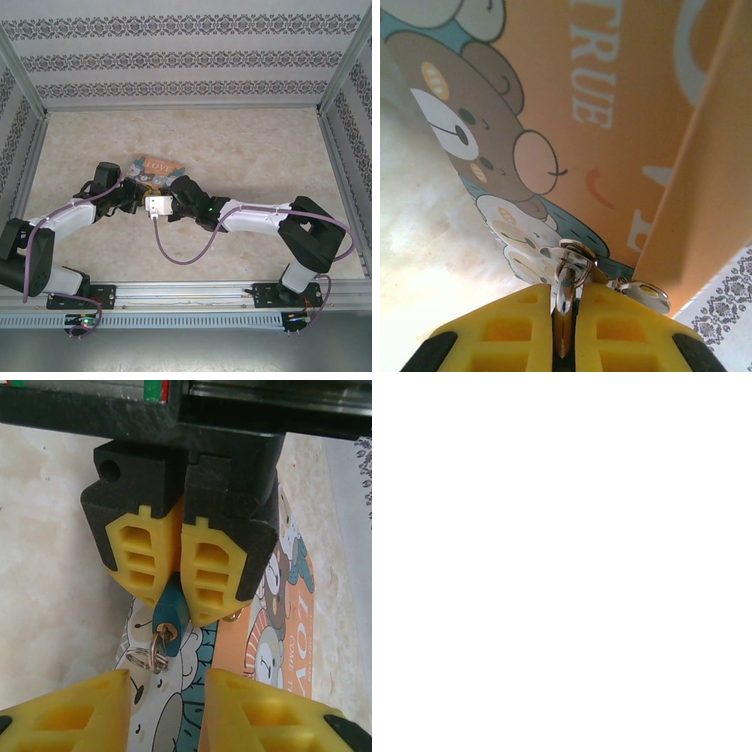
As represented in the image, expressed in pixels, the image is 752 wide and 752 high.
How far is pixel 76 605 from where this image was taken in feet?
0.603

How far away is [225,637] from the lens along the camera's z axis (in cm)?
13.1

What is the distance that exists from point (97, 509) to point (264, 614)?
0.105 m

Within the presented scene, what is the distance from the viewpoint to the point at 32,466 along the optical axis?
7.21 inches

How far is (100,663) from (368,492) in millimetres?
556

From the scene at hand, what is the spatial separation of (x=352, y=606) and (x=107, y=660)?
0.437m

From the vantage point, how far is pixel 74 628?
0.592 feet

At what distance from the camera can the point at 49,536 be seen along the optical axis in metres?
0.182

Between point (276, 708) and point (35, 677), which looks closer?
point (276, 708)

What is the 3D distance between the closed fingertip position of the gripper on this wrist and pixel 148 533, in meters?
0.047

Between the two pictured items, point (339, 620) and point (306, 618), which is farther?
point (339, 620)

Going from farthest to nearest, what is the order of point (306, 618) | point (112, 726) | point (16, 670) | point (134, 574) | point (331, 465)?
point (331, 465), point (306, 618), point (16, 670), point (134, 574), point (112, 726)

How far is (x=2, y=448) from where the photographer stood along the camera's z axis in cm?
17.3

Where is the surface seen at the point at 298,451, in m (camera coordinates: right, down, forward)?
(0.175, -0.178, 0.486)

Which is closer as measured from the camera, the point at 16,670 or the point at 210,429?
the point at 210,429

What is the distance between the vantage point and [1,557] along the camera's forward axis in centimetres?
16.0

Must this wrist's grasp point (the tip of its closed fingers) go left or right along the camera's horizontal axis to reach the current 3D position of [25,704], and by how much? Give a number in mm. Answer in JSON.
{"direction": "left", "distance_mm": 31}

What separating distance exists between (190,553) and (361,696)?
1.559 feet

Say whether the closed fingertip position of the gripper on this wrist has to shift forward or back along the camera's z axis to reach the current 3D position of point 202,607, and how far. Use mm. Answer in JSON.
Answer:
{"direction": "forward", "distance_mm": 23}

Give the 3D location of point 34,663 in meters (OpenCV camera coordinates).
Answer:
(-0.083, 0.054, 0.160)

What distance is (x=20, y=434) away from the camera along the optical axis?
183 mm

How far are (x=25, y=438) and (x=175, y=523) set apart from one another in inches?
5.74

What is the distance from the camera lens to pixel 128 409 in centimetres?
6.6

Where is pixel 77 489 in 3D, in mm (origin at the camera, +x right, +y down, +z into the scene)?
(-74, -52, 202)

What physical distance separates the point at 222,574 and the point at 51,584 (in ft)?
0.388

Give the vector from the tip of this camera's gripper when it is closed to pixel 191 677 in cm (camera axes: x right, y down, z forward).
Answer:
(0.8, 0.9, 3.2)

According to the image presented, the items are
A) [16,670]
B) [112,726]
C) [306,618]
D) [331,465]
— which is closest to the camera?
[112,726]
